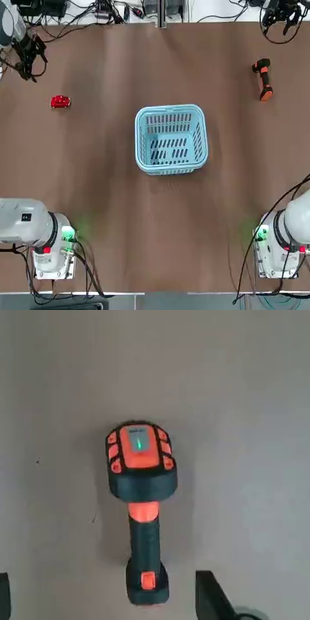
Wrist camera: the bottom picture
more distant: point (x=45, y=320) or point (x=52, y=531):
point (x=52, y=531)
the scanner @ (x=140, y=502) depth (from camera):
31.1 cm
camera depth of point (x=44, y=338):
33.2 cm
